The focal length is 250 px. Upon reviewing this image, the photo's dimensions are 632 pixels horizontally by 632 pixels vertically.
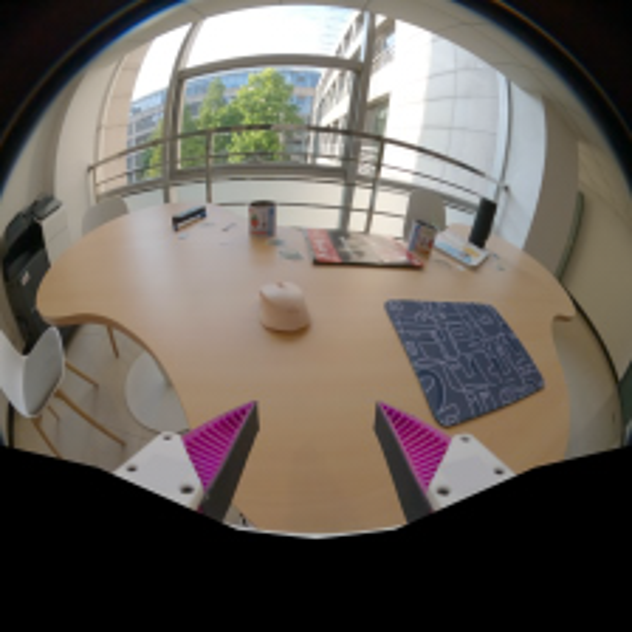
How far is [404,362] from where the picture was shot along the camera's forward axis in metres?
0.328

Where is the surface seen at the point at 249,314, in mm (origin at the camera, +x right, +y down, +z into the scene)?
(-103, -1, 374)

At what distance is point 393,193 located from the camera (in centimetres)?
180.7

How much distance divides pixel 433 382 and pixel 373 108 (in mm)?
2030

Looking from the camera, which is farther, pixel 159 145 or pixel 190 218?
pixel 159 145

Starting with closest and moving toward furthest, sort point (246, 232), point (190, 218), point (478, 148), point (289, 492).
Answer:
point (289, 492)
point (246, 232)
point (190, 218)
point (478, 148)

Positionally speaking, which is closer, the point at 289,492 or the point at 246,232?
the point at 289,492

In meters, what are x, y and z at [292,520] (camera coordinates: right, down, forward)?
(-0.022, 0.185, 0.162)

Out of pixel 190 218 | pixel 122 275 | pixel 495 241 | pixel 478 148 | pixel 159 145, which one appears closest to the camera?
pixel 122 275

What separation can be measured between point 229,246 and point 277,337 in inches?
12.89

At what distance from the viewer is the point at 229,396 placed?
26.1cm

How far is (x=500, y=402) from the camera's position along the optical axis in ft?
0.888

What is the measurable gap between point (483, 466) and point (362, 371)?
24.6 cm

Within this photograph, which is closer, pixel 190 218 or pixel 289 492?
pixel 289 492

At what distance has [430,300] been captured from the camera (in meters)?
0.461

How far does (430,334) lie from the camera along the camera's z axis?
0.376m

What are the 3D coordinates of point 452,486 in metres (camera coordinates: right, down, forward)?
(0.048, 0.061, 0.060)

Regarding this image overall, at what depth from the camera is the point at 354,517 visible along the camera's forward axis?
16.7cm

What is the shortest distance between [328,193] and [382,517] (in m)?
2.033

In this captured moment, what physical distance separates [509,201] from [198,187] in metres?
2.865

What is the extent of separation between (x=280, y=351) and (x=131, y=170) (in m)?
2.404

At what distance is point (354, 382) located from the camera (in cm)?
29.6

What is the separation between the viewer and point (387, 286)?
0.482m
